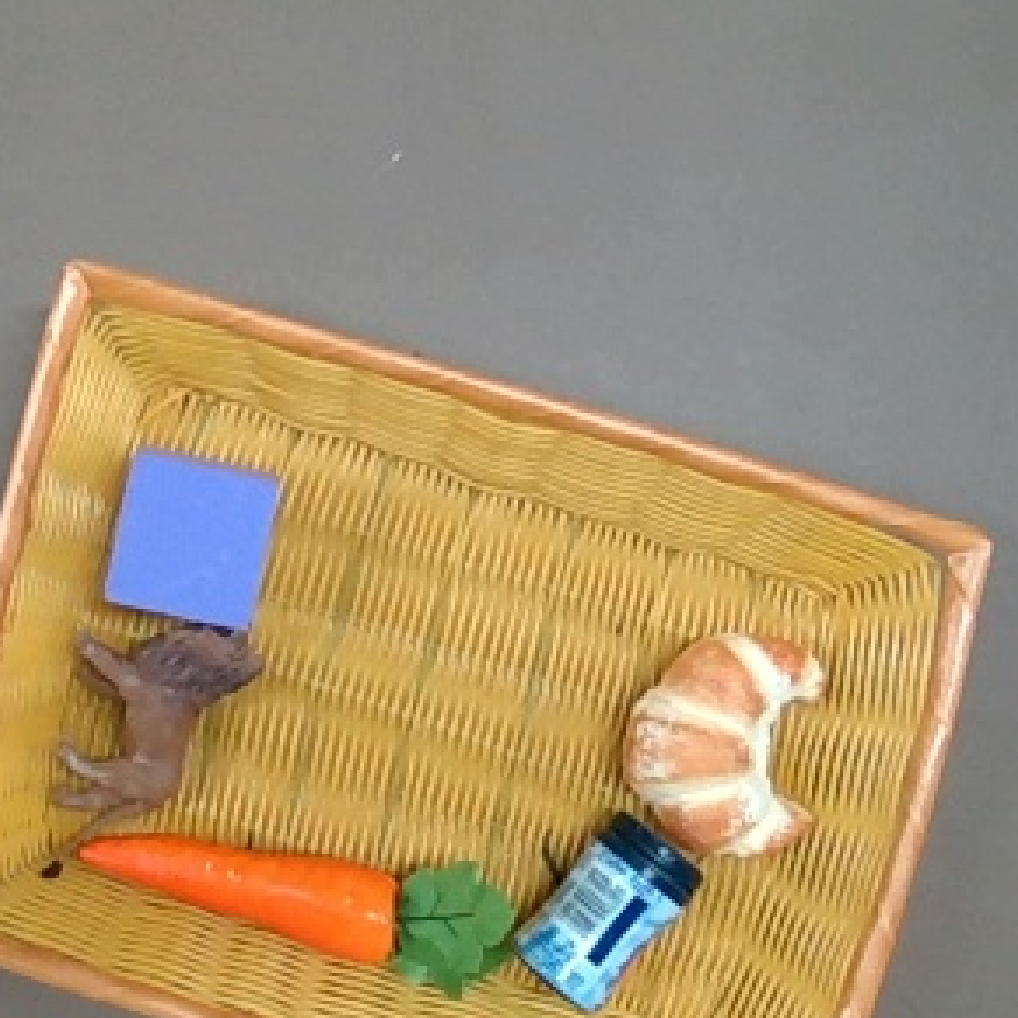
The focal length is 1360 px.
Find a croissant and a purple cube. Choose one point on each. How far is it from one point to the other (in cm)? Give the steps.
Croissant: at (701, 732), depth ≈ 55.9 cm
Purple cube: at (194, 529), depth ≈ 52.9 cm
Gap in the image plane ≈ 22.1 cm
Depth gap = 55.9 - 52.9 = 3.0 cm
Distance = sqrt(gap in the image plane^2 + depth gap^2) = sqrt(22.1^2 + 3.0^2) = 22.3 cm
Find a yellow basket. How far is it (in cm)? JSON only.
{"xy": [498, 557], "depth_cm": 59.3}
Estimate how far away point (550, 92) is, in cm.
58.5
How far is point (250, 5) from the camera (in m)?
0.581
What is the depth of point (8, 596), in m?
0.531
